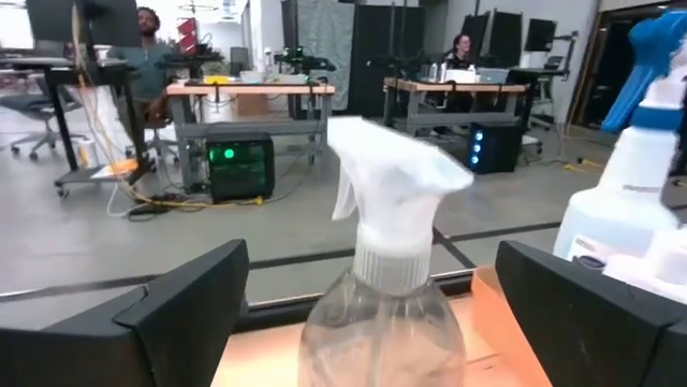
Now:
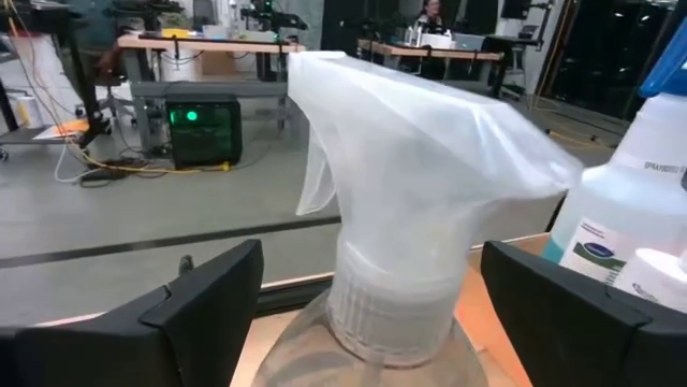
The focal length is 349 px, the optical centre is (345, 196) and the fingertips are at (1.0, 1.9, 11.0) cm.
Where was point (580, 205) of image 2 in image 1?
[573, 224]
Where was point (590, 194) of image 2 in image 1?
[581, 213]
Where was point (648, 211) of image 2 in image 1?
[628, 225]
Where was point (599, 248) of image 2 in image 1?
[591, 260]
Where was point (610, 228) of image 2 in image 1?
[598, 241]
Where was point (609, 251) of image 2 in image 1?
[599, 262]
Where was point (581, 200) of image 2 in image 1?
[573, 219]
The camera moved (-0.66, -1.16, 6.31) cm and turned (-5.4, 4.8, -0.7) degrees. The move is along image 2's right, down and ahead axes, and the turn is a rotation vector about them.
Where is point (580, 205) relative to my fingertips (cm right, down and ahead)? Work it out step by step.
In image 1: (573, 224)
Lens distortion: small
Corrected for the turn = (573, 224) rotated by (5.4, -4.8, 0.7) degrees = (533, 193)
Parallax in x = 533 - 580 = -47 px
Pixels from centre = 533 - 345 = 188 px
Depth = (focal length · move right - pixels from centre · move ahead) / parallax = (349 · (-0.66) - 188 · 6.31) / (-47) = (-230.34 - 1186.28) / (-47) = -1416.62 / (-47) = 30.1 cm
Right of the camera ≈ 20.4 cm
Down from the camera ≈ 0.8 cm
Offset = (right, down, depth) - fingertips = (20.4, 0.8, 30.1) - (1.0, 1.9, 11.0) = (19.4, -1.1, 19.1) cm
Between the fingers? no
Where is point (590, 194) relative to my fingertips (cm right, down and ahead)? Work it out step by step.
In image 1: (581, 213)
Lens distortion: small
Corrected for the turn = (581, 213) rotated by (5.4, -4.8, 0.7) degrees = (540, 183)
Parallax in x = 540 - 590 = -50 px
Pixels from centre = 540 - 345 = 195 px
Depth = (focal length · move right - pixels from centre · move ahead) / parallax = (349 · (-0.66) - 195 · 6.31) / (-50) = (-230.34 - 1230.45) / (-50) = -1460.79 / (-50) = 29.2 cm
Right of the camera ≈ 20.8 cm
Down from the camera ≈ -0.2 cm
Offset = (right, down, depth) - fingertips = (20.8, -0.2, 29.2) - (1.0, 1.9, 11.0) = (19.8, -2.1, 18.2) cm
Between the fingers? no
